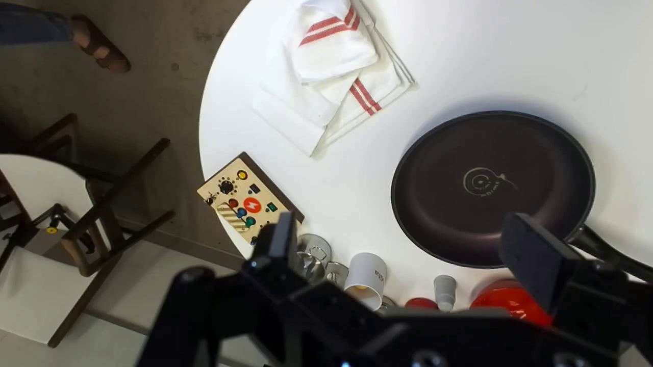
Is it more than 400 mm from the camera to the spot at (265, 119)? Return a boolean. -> true
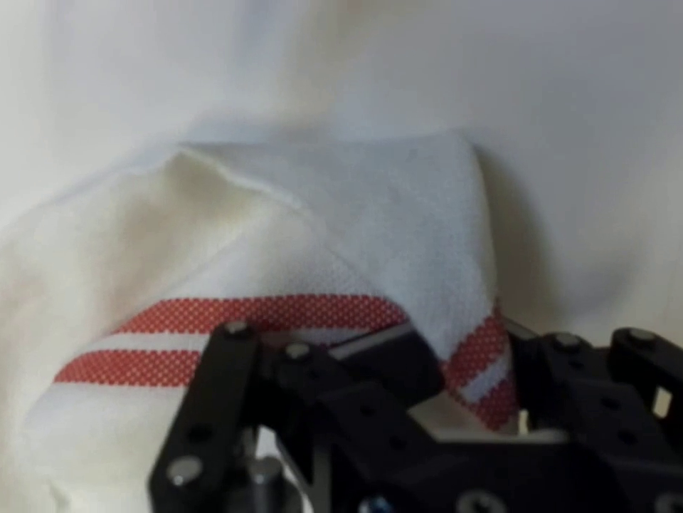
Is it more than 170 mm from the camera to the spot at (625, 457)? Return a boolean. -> false
